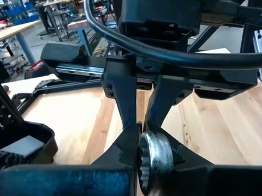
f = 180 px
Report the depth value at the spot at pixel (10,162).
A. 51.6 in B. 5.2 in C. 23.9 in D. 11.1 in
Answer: D
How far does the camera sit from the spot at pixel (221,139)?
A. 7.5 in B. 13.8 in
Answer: B
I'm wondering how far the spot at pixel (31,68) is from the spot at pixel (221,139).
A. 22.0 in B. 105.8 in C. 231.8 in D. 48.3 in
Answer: B
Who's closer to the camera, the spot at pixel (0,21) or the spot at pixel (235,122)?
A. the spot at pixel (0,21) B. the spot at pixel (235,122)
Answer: B
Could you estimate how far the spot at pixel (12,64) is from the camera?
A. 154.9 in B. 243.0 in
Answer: A
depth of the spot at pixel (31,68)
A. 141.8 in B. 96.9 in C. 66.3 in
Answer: B
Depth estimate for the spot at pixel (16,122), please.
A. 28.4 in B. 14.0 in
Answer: B
